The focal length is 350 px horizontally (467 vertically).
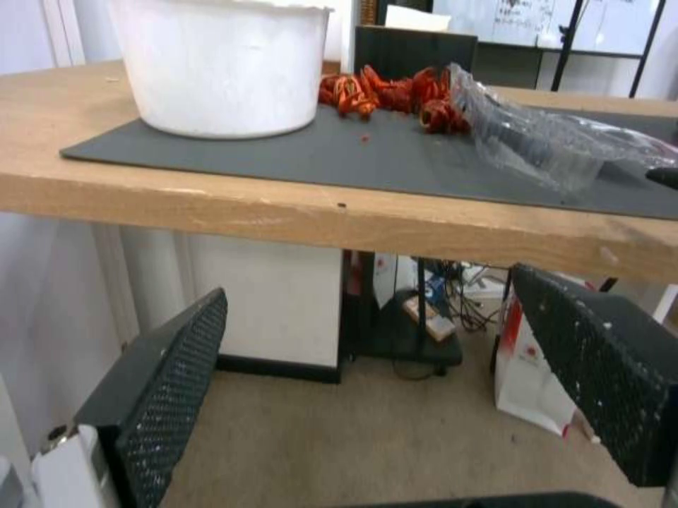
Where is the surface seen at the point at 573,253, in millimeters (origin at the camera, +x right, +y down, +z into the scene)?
(152, -1, 217)

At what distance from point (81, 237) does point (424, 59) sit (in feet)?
2.765

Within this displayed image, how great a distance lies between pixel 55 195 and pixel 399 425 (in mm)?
1026

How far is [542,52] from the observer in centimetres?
246.8

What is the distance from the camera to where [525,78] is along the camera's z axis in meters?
2.539

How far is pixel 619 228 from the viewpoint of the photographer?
0.736 ft

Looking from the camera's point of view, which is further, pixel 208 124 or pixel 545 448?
pixel 545 448

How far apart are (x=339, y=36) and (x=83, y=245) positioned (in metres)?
0.719

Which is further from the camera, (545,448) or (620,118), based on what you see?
(545,448)

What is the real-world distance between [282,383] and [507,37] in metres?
2.257

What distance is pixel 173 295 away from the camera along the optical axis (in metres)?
1.017

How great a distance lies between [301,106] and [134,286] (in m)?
0.895

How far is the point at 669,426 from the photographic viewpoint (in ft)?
0.225

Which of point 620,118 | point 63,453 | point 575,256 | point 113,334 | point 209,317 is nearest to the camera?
point 63,453

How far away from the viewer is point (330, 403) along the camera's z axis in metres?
1.127

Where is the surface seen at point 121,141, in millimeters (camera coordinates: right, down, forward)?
(-189, -75, 299)

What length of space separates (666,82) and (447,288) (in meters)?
2.185

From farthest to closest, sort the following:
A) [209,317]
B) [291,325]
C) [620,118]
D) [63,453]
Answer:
1. [291,325]
2. [620,118]
3. [209,317]
4. [63,453]

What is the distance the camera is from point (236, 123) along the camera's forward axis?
0.311 m

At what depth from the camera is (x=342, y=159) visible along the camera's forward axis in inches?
11.66

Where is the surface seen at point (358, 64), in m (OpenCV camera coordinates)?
(0.042, -0.277, 0.663)

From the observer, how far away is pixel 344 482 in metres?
0.940

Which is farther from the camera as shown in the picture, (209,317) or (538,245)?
(538,245)
